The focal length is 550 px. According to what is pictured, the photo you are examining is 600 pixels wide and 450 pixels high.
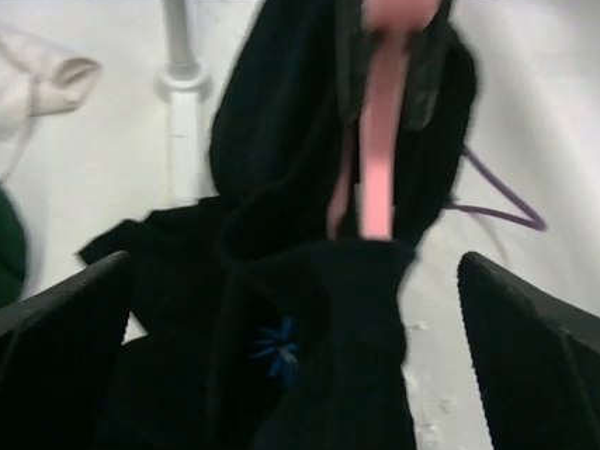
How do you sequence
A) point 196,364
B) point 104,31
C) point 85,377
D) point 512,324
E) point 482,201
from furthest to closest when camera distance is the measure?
1. point 104,31
2. point 482,201
3. point 196,364
4. point 85,377
5. point 512,324

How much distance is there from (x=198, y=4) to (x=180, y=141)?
24.2 cm

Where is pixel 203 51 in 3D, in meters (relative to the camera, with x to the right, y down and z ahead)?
(-0.116, -0.209, 0.653)

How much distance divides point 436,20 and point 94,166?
522 mm

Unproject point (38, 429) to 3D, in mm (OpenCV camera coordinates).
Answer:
(-50, 39, 107)

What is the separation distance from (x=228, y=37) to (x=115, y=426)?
463mm

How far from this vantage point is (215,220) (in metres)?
0.48

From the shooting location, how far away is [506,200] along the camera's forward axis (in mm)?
588

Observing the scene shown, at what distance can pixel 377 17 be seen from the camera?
0.267ft

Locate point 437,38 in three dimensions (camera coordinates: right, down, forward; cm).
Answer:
(2.2, -3.0, 8.6)

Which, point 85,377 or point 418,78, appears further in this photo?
point 85,377

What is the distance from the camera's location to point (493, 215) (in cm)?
57.4

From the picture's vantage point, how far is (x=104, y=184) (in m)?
0.54

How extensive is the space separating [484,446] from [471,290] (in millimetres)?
373

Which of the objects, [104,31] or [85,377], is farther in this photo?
[104,31]

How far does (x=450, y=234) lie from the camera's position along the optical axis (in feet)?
1.82

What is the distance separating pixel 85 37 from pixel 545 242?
0.57 meters

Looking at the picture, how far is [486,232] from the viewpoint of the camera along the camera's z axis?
22.16 inches

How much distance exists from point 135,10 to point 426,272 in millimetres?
476

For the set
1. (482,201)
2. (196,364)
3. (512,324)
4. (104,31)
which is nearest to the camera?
(512,324)

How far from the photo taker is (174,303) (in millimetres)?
460

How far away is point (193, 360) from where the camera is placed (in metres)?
0.44

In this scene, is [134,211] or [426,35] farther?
[134,211]
